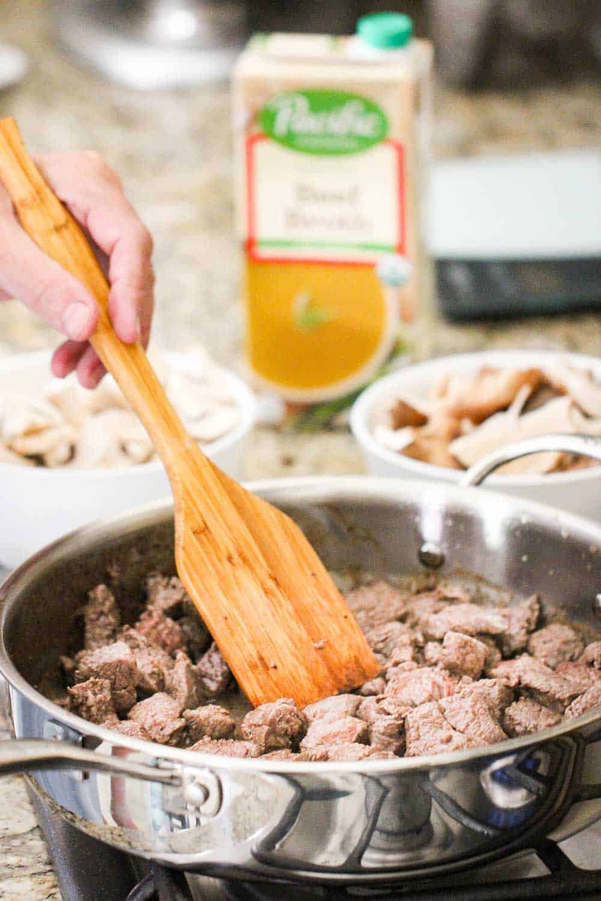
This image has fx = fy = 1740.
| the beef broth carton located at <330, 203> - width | 11 cm |
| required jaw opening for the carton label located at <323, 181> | 9 cm |
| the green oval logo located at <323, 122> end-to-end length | 7 cm |
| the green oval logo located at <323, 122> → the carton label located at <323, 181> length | 3 cm |
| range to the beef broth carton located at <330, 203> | 98 cm |
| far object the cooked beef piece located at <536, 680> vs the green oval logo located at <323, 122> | the green oval logo |
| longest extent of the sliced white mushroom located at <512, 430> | 6 cm |
